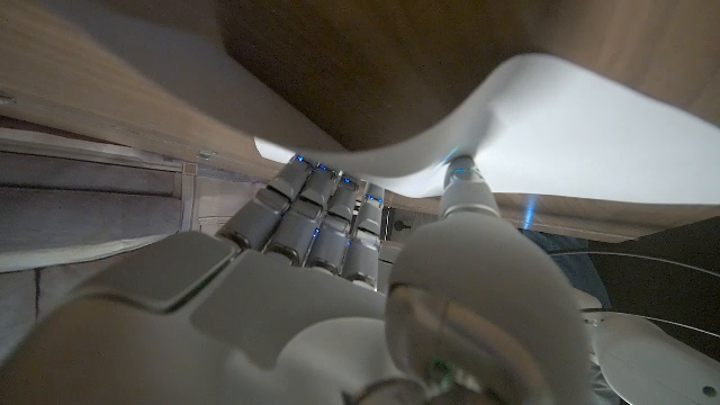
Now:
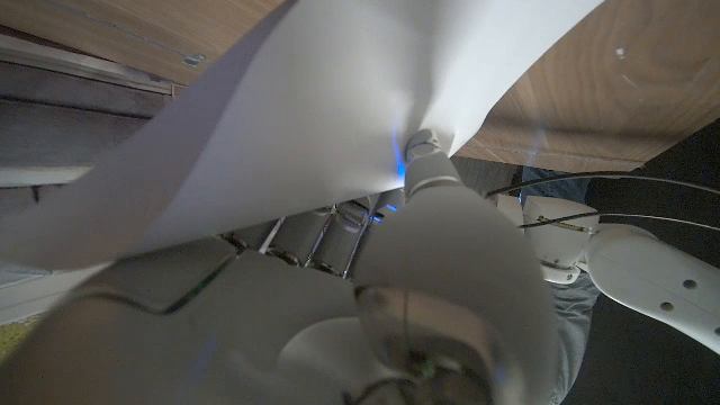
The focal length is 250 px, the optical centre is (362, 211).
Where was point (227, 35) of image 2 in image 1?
[238, 145]
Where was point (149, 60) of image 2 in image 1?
[164, 149]
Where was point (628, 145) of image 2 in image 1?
[618, 227]
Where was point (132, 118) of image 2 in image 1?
[142, 196]
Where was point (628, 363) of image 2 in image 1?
out of view
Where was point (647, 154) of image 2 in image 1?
[638, 233]
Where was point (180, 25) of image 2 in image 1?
[197, 138]
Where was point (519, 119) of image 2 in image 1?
[510, 206]
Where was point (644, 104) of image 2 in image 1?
[624, 209]
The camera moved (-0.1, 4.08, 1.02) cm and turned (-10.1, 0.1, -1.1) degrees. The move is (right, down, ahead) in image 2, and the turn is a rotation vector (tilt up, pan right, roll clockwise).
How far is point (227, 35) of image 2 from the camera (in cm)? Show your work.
Same point in image 1: (238, 145)
Lens distortion: small, but non-square pixels can throw off triangulation
Estimated depth: about 22.7 cm
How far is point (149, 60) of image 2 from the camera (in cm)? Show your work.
Same point in image 1: (164, 149)
Lens distortion: small, but non-square pixels can throw off triangulation
Estimated depth: about 38.9 cm
